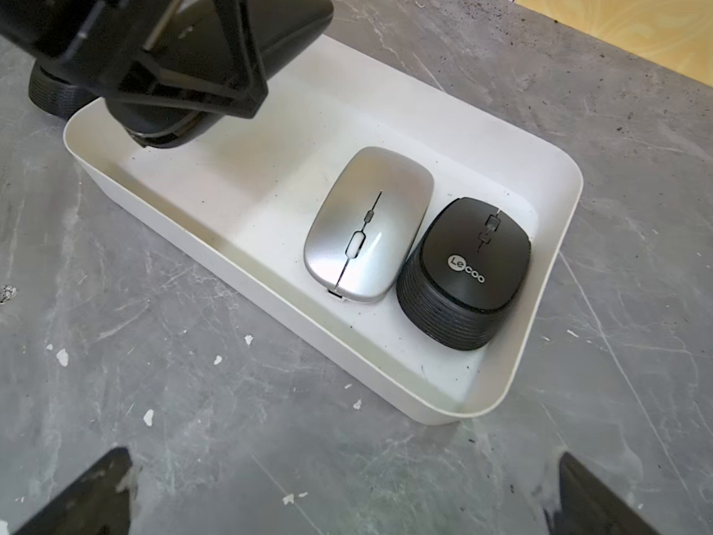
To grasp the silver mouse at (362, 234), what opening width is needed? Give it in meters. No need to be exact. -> about 0.06 meters
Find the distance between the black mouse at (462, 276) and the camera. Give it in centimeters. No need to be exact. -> about 22 centimeters
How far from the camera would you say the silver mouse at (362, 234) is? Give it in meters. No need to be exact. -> about 0.24 meters
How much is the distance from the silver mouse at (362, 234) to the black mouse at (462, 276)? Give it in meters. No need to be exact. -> about 0.06 meters
